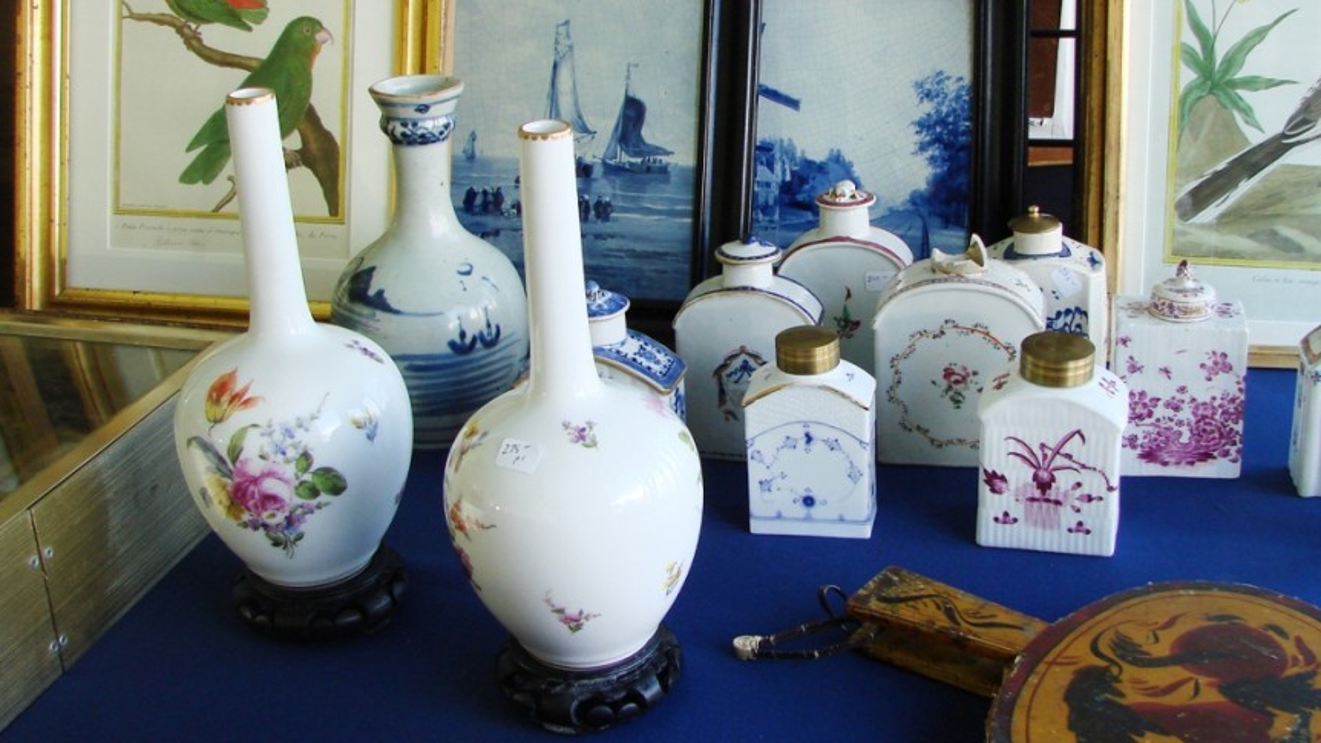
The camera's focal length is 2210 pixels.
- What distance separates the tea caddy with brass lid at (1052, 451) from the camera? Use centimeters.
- It's roughly 129 cm from the lens.
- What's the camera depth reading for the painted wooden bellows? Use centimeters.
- I'd say 111 cm.
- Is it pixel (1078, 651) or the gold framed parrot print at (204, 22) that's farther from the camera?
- It would be the gold framed parrot print at (204, 22).
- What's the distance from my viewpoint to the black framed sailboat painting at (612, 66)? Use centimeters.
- Estimated at 155 cm.
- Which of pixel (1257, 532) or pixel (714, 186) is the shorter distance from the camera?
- It looks like pixel (1257, 532) is nearer.
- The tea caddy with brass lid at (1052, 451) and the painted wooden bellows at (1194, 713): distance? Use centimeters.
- 22 cm or so.
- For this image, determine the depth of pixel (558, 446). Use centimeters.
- It's 113 cm away.
